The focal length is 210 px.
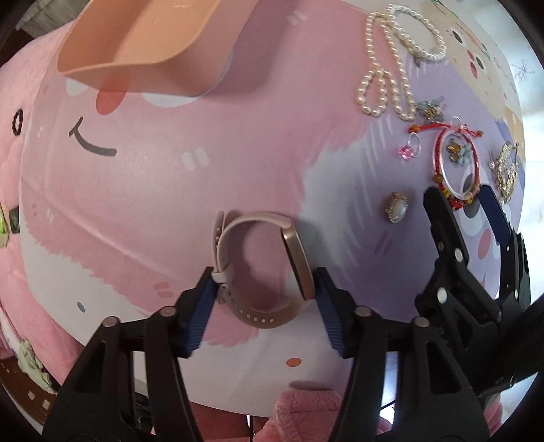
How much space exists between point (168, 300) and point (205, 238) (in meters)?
0.060

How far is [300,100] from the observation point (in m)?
0.110

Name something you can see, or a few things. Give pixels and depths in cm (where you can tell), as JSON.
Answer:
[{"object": "pink blanket", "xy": [10, 143]}, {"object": "pink watch", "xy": [262, 269], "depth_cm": 12.6}, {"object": "peach tray", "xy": [153, 37]}, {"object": "oval brooch", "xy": [396, 207], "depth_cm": 11.8}]

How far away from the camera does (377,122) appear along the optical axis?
11.2cm

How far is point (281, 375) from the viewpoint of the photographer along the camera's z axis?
14.3 cm

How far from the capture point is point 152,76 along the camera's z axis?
3.11 inches

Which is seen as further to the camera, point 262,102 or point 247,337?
point 247,337

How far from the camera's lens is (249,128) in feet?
0.370

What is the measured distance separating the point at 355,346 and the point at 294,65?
0.150 meters

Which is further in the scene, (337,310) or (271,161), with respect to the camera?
(271,161)

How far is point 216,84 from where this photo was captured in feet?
0.351

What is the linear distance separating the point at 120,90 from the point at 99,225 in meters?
0.102

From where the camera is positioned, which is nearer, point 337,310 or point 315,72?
point 337,310

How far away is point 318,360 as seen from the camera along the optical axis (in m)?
0.141

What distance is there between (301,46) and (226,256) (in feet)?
0.473

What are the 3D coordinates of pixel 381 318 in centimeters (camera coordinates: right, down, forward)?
(4.7, 4.3, 6.8)

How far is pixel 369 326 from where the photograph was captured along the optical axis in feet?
0.214

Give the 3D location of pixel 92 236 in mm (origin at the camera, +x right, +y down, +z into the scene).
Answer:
(-139, 18, 123)
